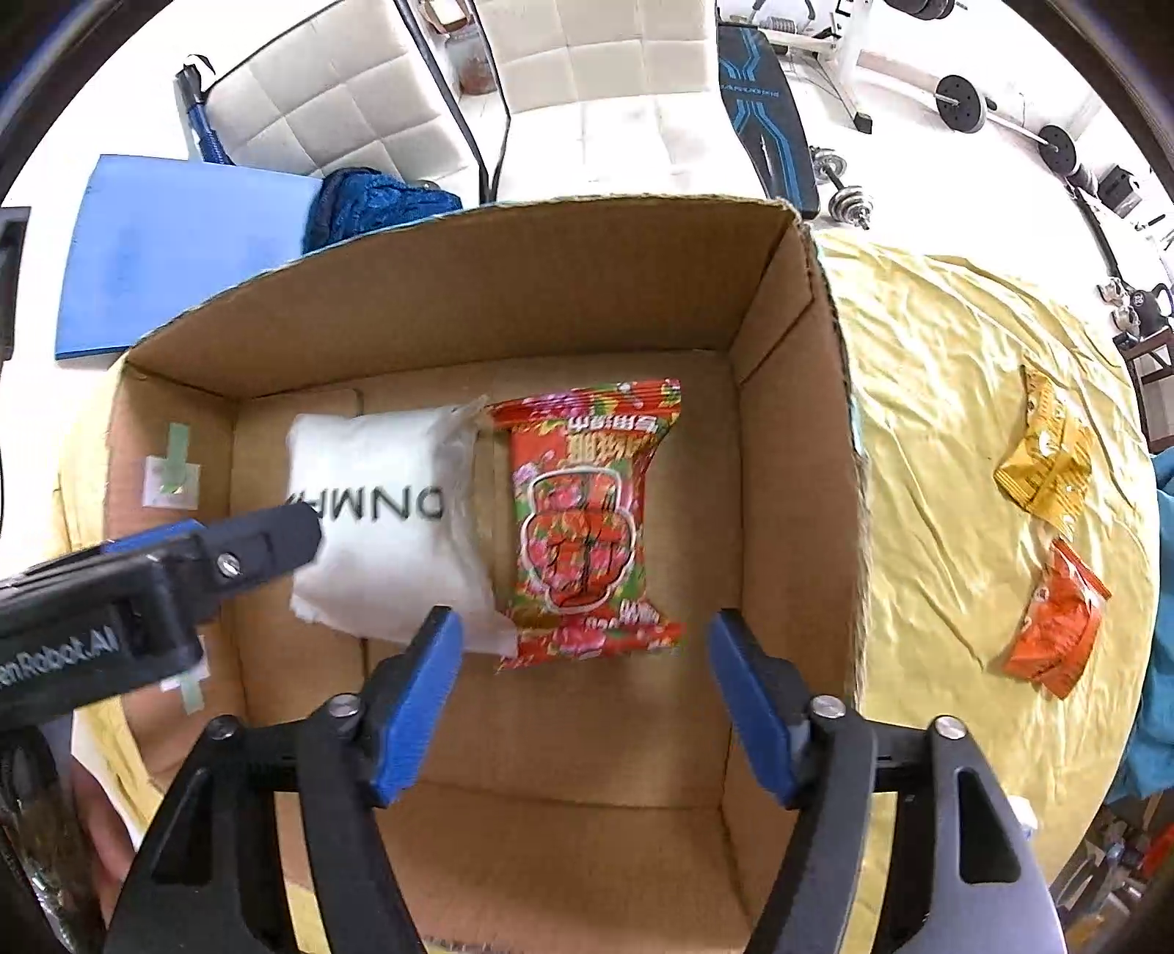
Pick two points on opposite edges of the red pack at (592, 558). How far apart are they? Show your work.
True size: about 11.2 cm
Endpoints: (584, 388), (597, 655)
Size in pixels = sqrt((597 - 584)^2 + (655 - 388)^2) = 267 px
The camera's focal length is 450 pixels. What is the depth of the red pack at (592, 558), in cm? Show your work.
Depth = focal length * true size / size in pixels = 450 * 11.2 / 267 = 18.9 cm
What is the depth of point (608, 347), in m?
0.20
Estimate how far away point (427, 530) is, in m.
0.17
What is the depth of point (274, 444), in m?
0.23
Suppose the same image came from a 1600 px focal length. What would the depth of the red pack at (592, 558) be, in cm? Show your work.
Depth = focal length * true size / size in pixels = 1600 * 11.2 / 267 = 67.1 cm
